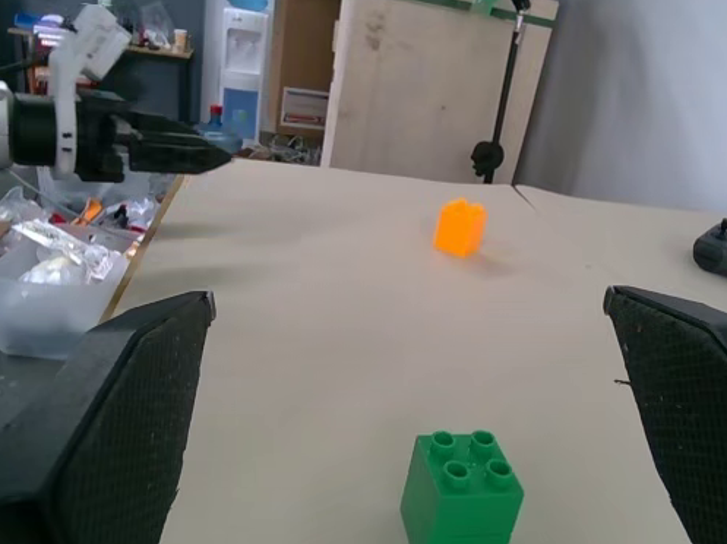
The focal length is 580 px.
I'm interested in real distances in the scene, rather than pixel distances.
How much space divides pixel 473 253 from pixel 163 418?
17.87 inches

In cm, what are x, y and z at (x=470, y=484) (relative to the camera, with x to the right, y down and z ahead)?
(3.8, 7.5, 20.4)

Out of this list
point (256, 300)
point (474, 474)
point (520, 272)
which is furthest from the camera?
point (520, 272)

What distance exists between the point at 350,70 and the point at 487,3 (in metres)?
0.31

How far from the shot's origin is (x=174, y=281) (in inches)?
14.95

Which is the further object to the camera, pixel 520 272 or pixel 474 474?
pixel 520 272

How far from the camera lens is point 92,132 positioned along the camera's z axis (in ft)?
1.30

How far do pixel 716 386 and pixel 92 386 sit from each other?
0.08 metres

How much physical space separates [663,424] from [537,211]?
2.038 feet

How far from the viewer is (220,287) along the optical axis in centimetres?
38.5

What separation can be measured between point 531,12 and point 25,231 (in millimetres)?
1271

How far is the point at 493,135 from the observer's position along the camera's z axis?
1244 millimetres

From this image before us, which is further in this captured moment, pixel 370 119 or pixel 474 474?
pixel 370 119

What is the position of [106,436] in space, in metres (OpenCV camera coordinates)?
(-0.028, 0.018, 0.065)

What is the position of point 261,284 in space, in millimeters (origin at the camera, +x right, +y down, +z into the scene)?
(-69, 8, 396)

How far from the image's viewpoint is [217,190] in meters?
0.57

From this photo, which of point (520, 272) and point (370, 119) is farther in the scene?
point (370, 119)

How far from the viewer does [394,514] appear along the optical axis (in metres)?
0.24

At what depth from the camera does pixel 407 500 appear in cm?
23.0

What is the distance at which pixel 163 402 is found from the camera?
8.1 cm

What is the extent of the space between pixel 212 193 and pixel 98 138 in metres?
0.16

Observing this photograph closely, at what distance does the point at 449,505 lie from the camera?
0.20m

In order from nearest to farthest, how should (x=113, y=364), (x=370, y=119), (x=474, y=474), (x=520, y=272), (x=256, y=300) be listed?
(x=113, y=364), (x=474, y=474), (x=256, y=300), (x=520, y=272), (x=370, y=119)
